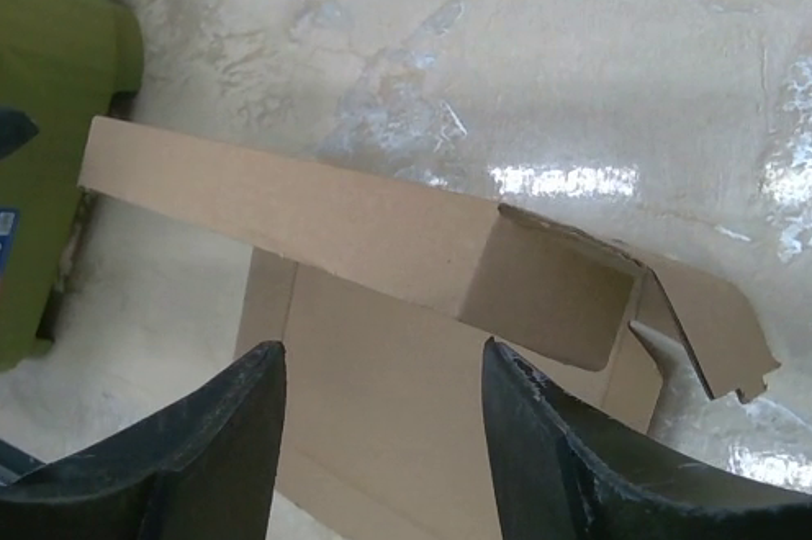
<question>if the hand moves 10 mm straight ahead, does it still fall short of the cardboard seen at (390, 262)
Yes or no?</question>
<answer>yes</answer>
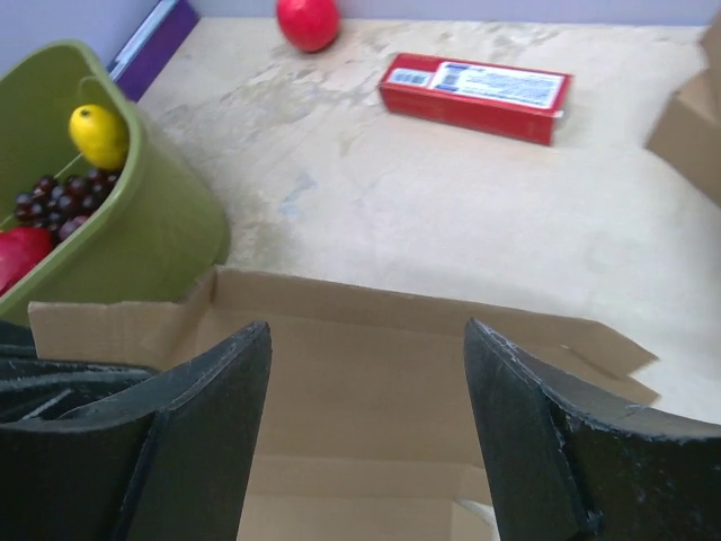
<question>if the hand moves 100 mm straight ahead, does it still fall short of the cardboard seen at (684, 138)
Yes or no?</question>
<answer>yes</answer>
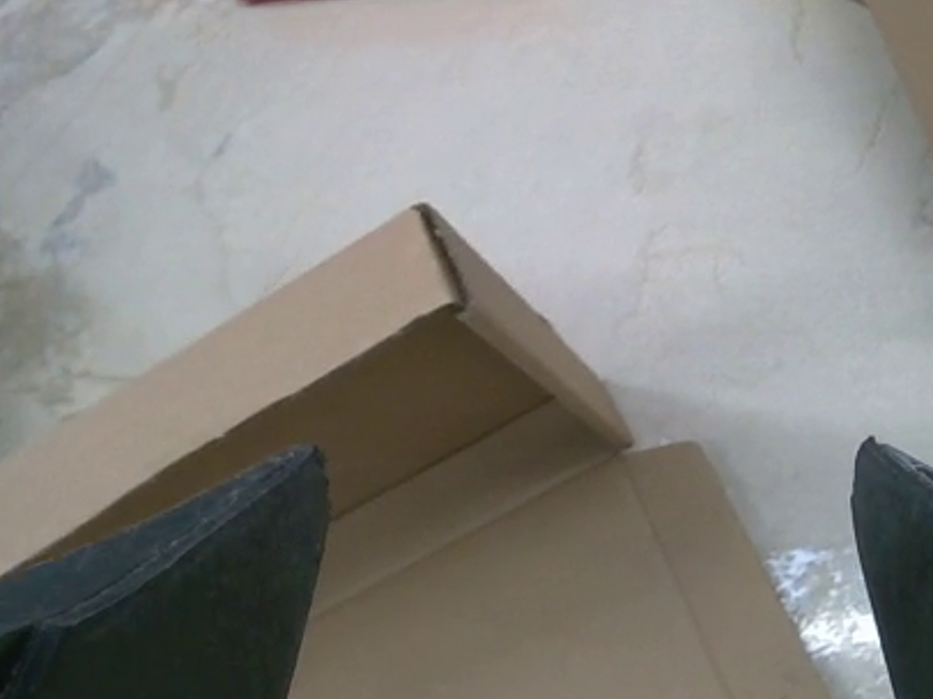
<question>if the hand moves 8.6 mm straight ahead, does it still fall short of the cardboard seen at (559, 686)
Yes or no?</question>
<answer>yes</answer>
